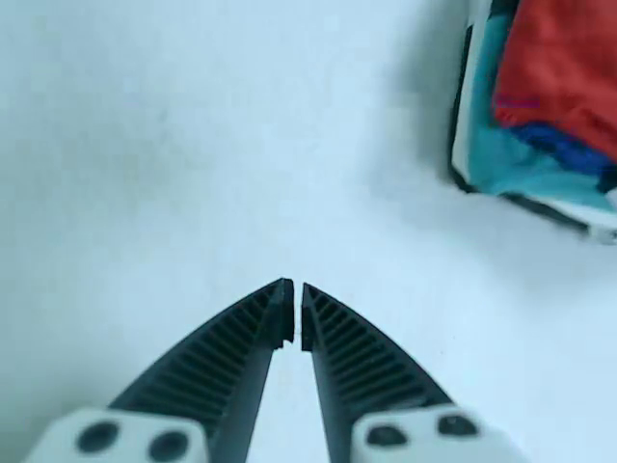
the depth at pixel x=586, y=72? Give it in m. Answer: Its depth is about 0.18 m.
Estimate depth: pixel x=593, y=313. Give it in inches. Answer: 10 in, roughly.
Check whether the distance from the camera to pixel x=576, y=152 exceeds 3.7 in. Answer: yes
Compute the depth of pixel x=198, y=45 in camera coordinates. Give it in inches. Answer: Looks like 10 in.
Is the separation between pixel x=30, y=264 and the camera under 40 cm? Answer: yes
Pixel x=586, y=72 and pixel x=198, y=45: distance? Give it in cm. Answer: Roughly 20 cm.
